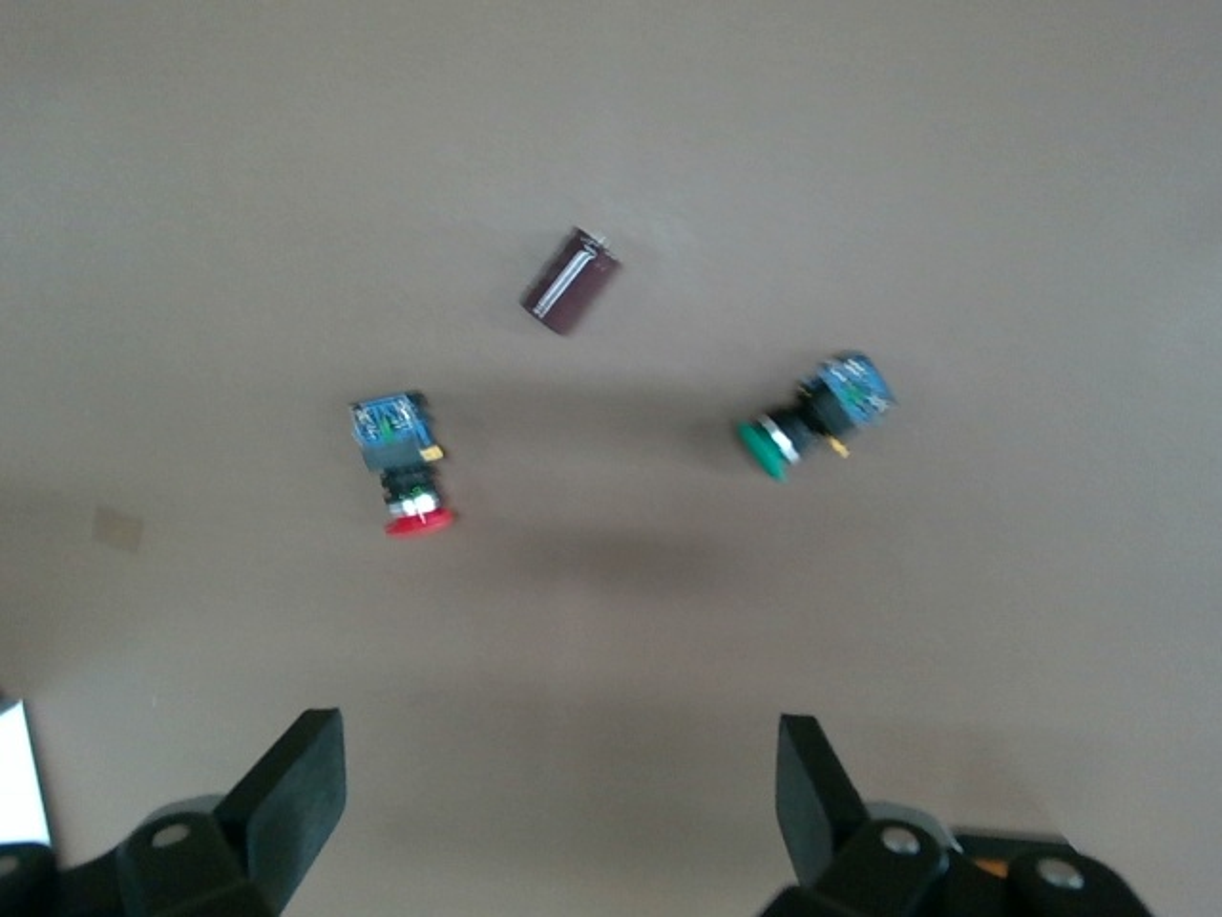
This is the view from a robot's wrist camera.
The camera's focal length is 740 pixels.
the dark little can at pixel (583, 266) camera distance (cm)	38.8
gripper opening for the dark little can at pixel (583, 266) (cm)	2.9
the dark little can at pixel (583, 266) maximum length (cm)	5.4
